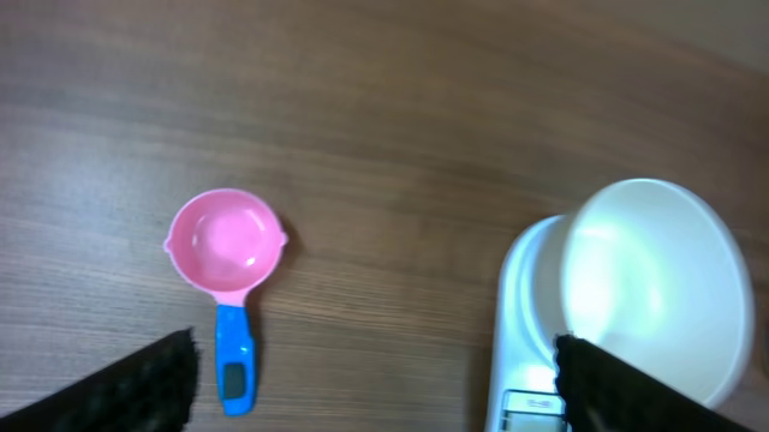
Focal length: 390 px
Query: How far off is the pink scoop at x=225, y=241 from the hand's fingertips (centimetres)? Number only.
Result: 23.3
Query: Is the scale at x=526, y=406 less than 38 cm from the gripper's fingertips? Yes or no?
Result: Yes
